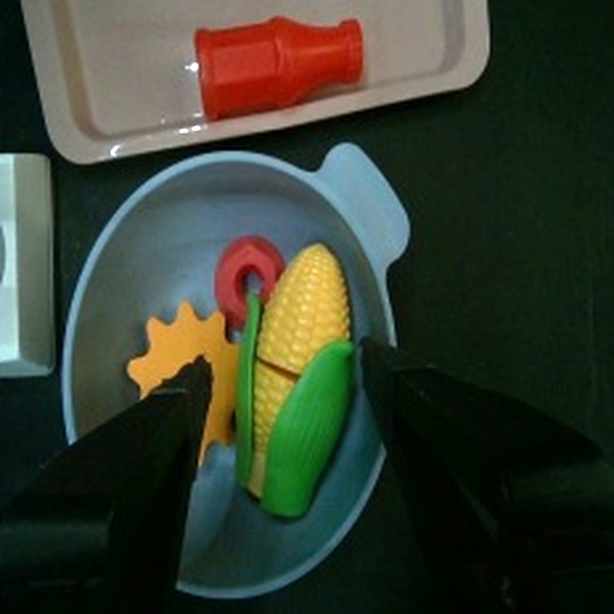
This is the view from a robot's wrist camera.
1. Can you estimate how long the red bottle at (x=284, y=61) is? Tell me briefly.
It's about 0.079 meters long.
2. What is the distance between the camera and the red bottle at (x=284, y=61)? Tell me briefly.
About 0.193 meters.
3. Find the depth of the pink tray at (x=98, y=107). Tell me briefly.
0.209 meters, roughly.
